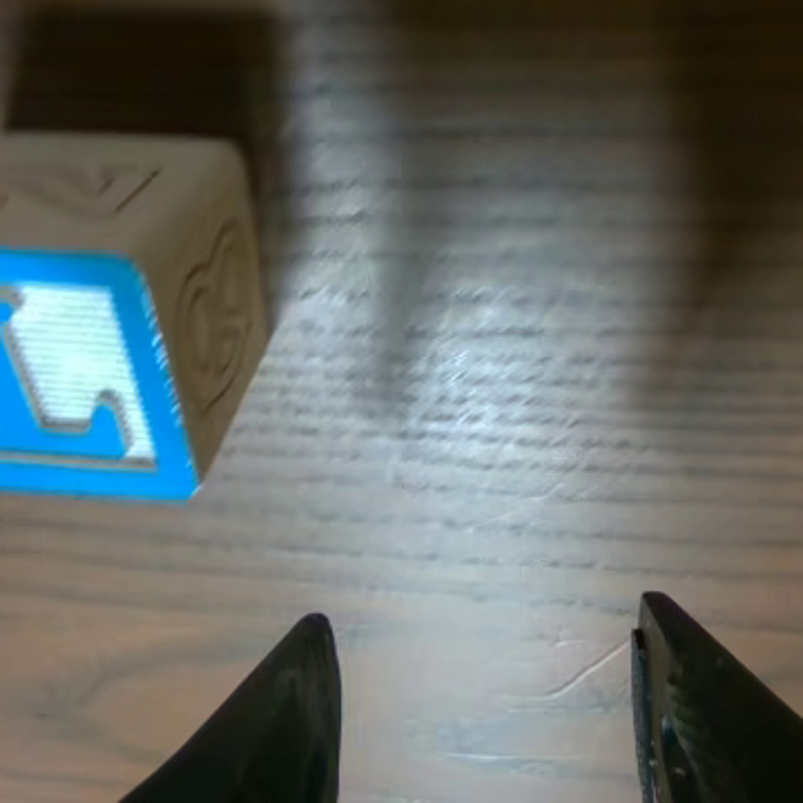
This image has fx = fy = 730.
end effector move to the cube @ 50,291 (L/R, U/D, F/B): left 1.5 inches, up 2.1 inches, back 0.4 inches
